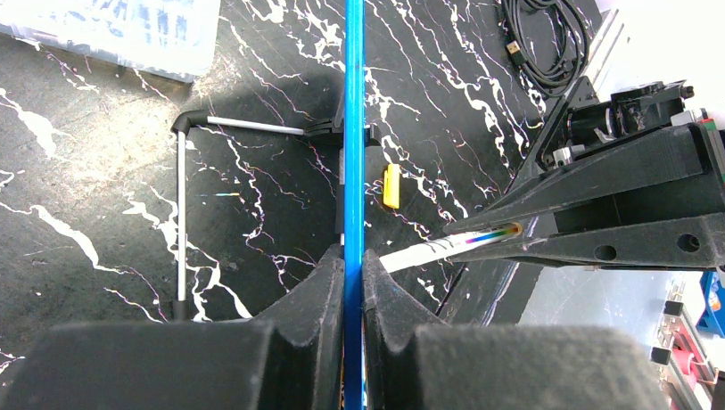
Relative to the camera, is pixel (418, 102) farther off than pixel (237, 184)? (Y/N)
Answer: Y
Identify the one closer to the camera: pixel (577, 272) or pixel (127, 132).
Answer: pixel (127, 132)
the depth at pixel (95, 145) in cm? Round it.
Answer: 24 cm
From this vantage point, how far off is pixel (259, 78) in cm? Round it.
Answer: 31 cm
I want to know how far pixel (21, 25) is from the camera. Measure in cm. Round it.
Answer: 21 cm
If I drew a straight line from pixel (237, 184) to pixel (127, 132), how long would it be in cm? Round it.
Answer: 8 cm
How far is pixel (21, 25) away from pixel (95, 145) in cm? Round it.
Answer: 7 cm
